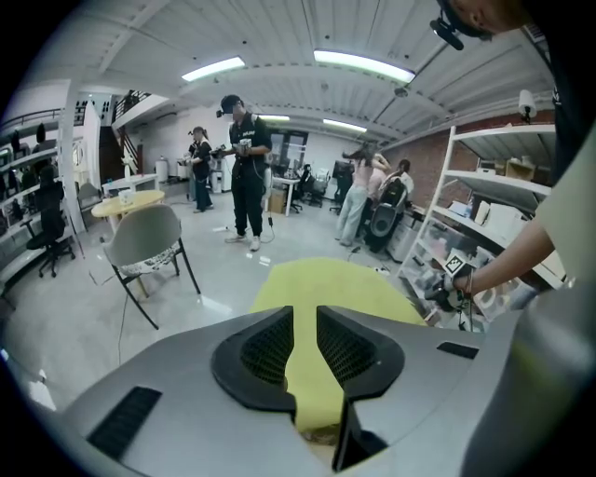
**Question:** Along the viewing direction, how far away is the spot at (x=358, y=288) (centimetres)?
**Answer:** 44.5 centimetres

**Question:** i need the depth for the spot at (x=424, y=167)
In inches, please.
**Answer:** 88.1 inches

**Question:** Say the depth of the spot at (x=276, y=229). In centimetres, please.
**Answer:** 233.3 centimetres

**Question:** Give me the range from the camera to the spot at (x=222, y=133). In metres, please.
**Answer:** 3.273 metres

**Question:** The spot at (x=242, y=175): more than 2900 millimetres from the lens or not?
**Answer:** No

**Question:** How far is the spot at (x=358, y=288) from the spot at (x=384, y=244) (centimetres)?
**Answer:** 204.0 centimetres

